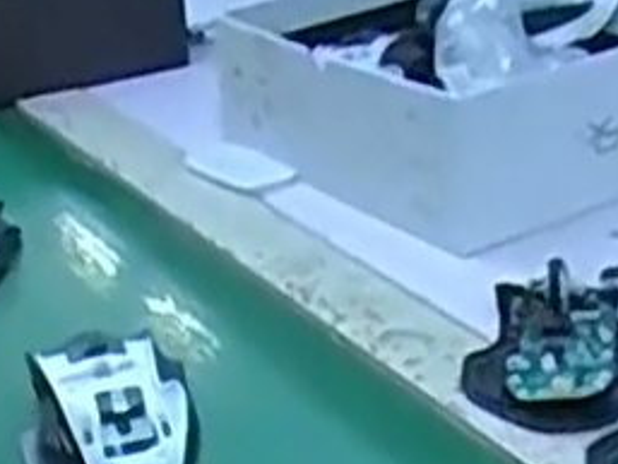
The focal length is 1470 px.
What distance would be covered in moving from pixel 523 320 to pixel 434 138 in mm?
135

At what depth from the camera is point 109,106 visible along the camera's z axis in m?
1.075

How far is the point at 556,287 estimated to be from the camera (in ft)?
2.269

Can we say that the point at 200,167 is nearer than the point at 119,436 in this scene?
No

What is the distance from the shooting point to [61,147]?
38.91 inches

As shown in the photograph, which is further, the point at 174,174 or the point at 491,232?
the point at 174,174

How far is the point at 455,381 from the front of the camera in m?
0.671

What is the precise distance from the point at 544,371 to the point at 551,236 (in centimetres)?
15.9

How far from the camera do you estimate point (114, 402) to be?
622 millimetres

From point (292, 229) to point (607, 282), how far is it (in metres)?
0.179

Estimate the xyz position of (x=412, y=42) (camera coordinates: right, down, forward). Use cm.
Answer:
(6.1, -11.4, 89.1)

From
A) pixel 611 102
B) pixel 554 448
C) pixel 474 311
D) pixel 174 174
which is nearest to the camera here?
pixel 554 448

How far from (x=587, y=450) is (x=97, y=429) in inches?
7.84

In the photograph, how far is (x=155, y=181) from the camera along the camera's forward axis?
3.000 ft

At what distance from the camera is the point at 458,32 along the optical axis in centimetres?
82.0

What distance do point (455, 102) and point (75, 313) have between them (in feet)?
0.746

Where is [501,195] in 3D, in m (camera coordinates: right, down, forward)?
(0.102, -0.019, 0.807)

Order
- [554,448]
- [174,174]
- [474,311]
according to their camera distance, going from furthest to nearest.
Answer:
[174,174] → [474,311] → [554,448]

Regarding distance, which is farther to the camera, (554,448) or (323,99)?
(323,99)

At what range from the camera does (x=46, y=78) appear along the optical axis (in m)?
1.076

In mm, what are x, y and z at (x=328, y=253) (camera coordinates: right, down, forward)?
(10, 11, 789)

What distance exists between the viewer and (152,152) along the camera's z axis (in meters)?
0.947
